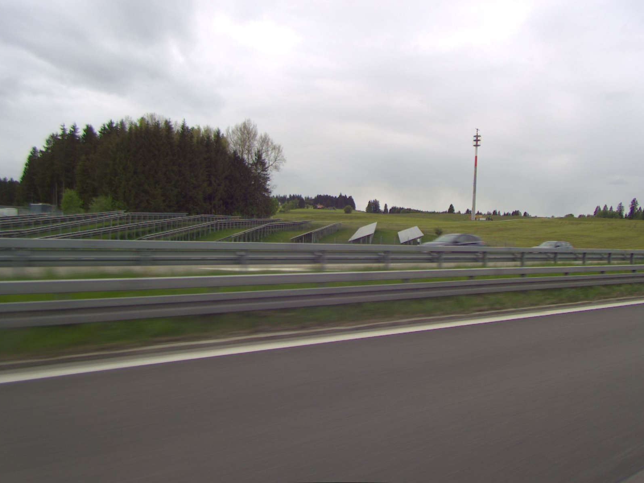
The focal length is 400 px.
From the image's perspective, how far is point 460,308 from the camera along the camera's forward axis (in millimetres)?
8241

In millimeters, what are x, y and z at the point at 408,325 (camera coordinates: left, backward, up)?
(-1592, -7148, -1478)

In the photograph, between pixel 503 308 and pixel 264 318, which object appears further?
pixel 503 308

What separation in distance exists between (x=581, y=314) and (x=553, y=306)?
1016mm

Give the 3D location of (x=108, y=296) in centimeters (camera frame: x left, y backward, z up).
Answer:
(323, -623, -81)

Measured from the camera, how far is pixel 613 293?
1120 centimetres

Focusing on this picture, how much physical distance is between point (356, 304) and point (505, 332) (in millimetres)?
2686

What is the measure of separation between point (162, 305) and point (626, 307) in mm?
10619

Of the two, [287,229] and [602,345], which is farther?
[287,229]

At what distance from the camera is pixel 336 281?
326 inches

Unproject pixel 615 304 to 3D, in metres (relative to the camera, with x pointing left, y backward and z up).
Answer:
(-7.56, -9.79, -1.57)

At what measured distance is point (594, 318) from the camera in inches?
310

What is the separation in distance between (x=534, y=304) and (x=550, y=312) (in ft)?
2.22

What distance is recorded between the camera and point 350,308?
7.31 m

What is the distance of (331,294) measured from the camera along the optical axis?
7.19 m

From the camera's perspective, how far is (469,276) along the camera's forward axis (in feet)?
30.3

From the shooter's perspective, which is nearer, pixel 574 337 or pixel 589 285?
pixel 574 337

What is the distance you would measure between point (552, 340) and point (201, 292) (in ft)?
19.0

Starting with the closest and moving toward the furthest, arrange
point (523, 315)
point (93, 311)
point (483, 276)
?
1. point (93, 311)
2. point (523, 315)
3. point (483, 276)

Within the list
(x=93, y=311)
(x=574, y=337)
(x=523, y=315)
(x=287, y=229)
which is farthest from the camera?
(x=287, y=229)

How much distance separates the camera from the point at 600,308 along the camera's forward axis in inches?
365

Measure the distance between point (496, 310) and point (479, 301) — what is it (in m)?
0.40

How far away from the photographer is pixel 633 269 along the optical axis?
12893 mm
